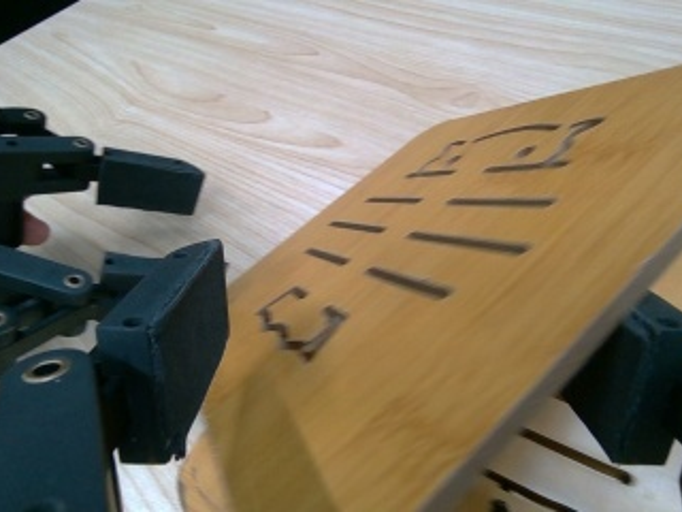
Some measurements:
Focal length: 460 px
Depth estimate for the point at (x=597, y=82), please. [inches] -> 8.9 in.
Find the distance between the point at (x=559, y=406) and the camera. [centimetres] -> 13.2 cm.
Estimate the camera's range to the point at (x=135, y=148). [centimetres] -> 26.0 cm.
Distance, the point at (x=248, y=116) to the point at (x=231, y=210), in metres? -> 0.072 m.
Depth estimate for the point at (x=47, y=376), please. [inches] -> 2.4 in.
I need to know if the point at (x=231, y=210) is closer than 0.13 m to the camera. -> Nope.
